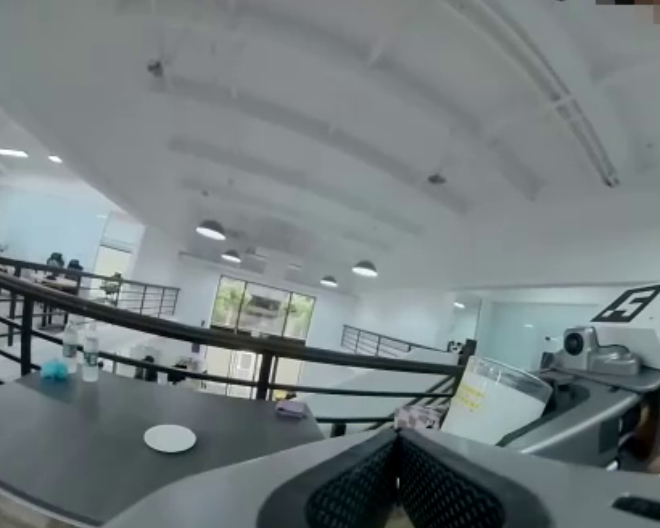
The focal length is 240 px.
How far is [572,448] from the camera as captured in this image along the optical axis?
0.187 feet

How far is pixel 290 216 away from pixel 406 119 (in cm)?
388.9

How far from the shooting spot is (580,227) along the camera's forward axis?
6.957 ft

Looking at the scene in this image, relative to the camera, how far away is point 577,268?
2039mm

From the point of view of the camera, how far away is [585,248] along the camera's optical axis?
1.995 meters

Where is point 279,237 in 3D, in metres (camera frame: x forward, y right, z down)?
(7.246, -1.455, -0.766)

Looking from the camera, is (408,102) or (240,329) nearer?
(408,102)

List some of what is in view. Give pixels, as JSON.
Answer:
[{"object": "dish", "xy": [169, 441]}]

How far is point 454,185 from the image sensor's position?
3743 millimetres

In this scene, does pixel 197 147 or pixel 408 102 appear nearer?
pixel 408 102

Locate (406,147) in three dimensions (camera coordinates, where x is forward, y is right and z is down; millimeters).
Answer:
(3416, 1050, -1779)

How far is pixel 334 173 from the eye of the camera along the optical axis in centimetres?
455.3

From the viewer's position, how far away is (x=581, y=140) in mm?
1542

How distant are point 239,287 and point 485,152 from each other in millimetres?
7374

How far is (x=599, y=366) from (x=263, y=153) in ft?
16.979

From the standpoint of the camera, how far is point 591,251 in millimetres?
1907

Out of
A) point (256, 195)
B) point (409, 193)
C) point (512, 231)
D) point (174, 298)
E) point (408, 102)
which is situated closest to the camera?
point (408, 102)

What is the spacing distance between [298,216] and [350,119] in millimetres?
3185
